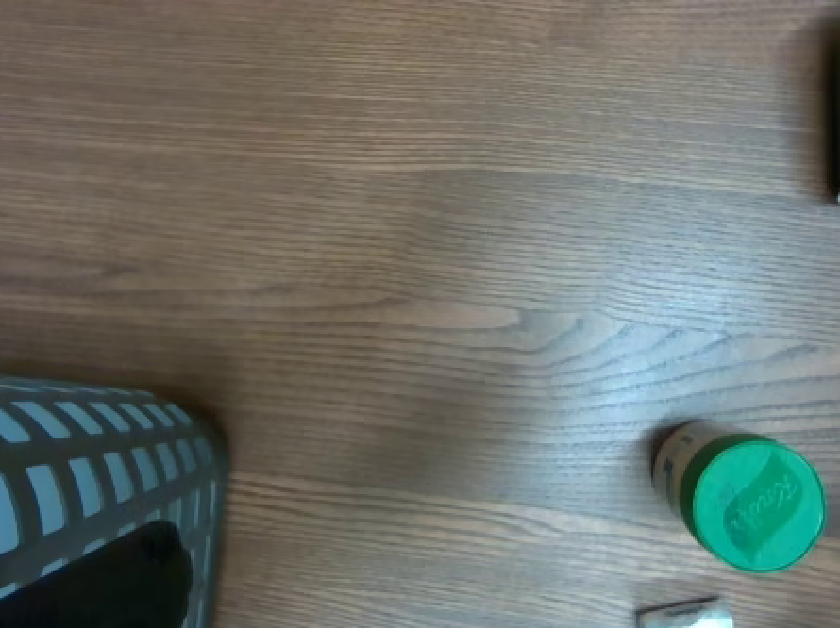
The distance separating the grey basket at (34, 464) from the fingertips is 7.2 inches.
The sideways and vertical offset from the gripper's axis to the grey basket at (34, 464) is 5.8 inches left and 2.1 inches down.
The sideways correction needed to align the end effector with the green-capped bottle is 4.9 inches right.
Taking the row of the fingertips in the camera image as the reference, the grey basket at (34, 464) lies above it.
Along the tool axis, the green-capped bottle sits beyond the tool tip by 6.6 inches.
